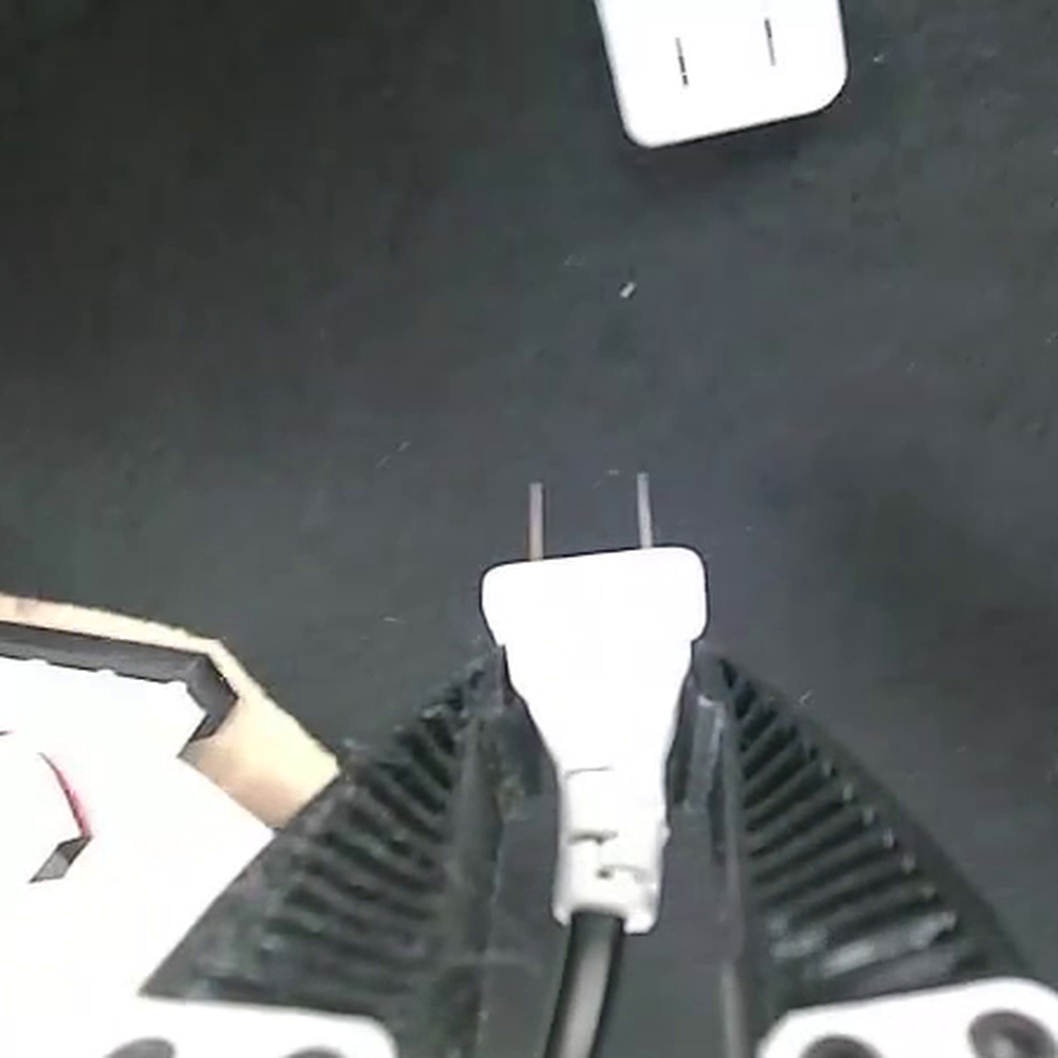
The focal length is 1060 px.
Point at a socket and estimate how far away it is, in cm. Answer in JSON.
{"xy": [722, 57], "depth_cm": 14.3}
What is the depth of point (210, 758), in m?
0.23
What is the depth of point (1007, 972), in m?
0.08
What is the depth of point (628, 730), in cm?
12.1
